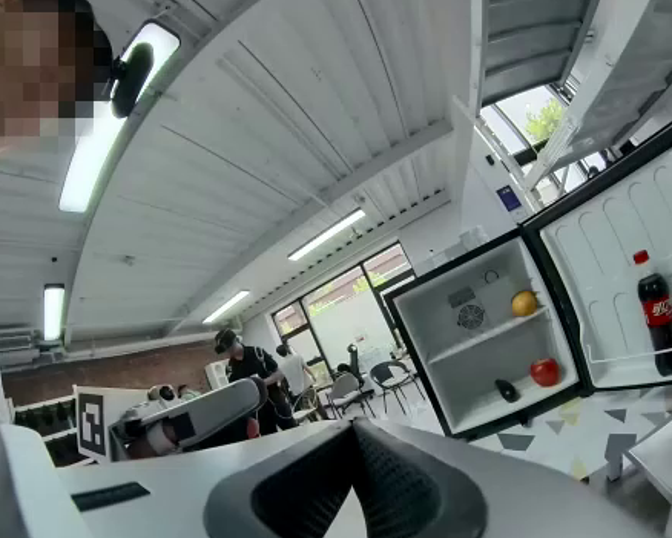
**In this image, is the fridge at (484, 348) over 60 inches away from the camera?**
No

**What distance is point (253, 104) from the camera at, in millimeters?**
Depth: 1465 millimeters.

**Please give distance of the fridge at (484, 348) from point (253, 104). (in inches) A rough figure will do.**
The distance is about 77 inches.

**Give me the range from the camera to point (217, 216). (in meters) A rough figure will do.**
About 2.32 meters from the camera.

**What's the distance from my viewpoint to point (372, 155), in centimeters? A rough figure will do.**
Close to 246 centimeters.

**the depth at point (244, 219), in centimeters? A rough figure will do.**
258 centimeters or so.

